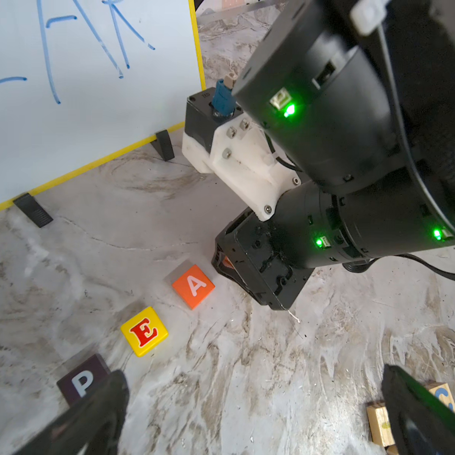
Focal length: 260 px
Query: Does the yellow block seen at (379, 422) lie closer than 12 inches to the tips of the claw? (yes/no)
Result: yes
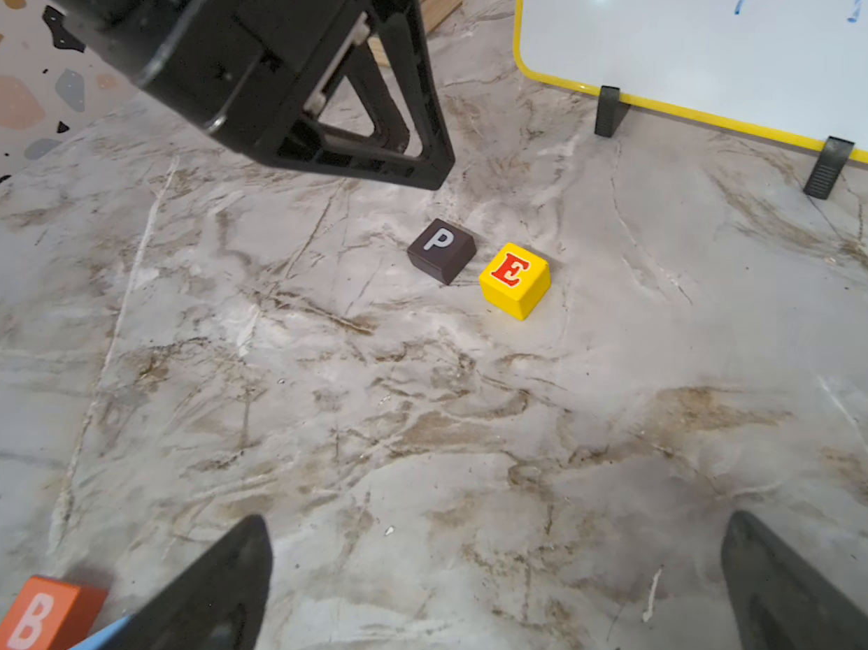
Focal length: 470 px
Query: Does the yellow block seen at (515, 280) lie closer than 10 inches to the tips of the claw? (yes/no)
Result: yes
